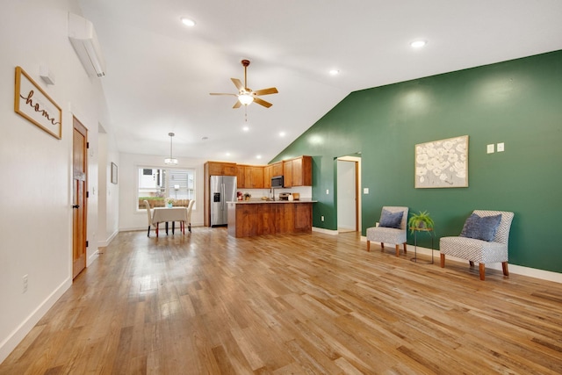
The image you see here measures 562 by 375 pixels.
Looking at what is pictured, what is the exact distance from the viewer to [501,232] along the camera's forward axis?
3209mm

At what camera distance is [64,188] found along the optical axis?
2.62 metres

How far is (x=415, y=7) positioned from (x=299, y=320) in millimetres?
3309

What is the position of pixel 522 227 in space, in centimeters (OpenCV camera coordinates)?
(326, 53, 324)

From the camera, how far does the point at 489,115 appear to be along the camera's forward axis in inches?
140

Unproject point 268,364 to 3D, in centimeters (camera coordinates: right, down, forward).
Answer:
(-8, 109, 147)

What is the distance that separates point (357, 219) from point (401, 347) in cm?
588

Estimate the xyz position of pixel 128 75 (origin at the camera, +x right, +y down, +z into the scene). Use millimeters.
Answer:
(-2713, -1986, 4258)

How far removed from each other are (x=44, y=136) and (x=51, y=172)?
0.35m

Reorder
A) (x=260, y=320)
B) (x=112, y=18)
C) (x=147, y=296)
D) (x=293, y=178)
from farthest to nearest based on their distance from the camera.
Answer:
(x=293, y=178) → (x=112, y=18) → (x=147, y=296) → (x=260, y=320)

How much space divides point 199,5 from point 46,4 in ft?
4.57

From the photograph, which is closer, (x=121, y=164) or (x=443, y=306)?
(x=443, y=306)

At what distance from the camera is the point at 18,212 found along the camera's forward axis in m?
1.72

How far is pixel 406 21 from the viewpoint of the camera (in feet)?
9.01

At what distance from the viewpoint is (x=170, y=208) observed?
628cm

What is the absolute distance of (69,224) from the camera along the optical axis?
2.79 meters

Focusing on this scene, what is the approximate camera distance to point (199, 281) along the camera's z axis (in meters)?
2.93

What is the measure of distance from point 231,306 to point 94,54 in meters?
3.43

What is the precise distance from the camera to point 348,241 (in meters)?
5.45

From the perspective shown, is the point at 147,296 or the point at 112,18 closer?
the point at 147,296

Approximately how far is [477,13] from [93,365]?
449 cm

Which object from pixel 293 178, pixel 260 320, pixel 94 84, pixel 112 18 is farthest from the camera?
pixel 293 178

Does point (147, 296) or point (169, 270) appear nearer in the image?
point (147, 296)
